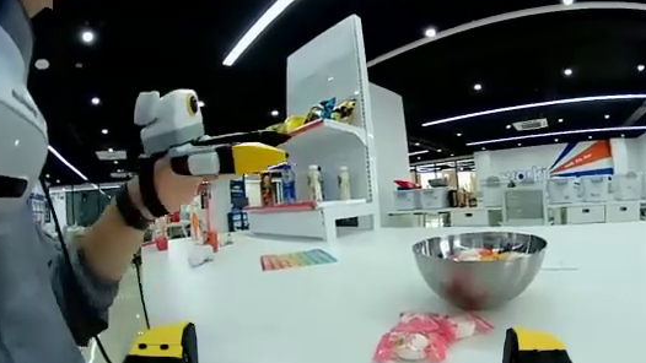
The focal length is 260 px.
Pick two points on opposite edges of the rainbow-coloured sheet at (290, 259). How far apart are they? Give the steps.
Actual span: about 20.7 cm
Opposite edges: (262, 263), (330, 255)
Apparent span = sqrt((330 - 262)^2 + (263 - 255)^2) = 68 px
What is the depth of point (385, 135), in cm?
342.8
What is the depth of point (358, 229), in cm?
139.6
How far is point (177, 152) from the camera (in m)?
0.224
